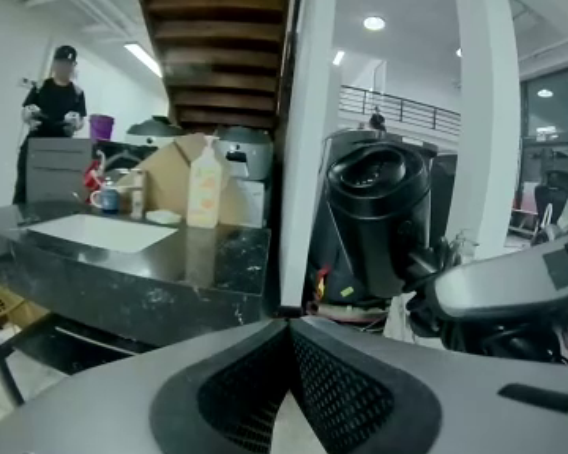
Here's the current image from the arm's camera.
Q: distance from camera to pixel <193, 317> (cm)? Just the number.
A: 40.6
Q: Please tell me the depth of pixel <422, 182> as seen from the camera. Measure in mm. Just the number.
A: 136
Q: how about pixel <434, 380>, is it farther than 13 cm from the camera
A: Nope.
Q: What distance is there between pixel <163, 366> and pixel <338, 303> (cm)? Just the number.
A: 127.7
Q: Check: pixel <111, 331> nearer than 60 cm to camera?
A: Yep.
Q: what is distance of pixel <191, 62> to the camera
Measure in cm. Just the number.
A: 193.9
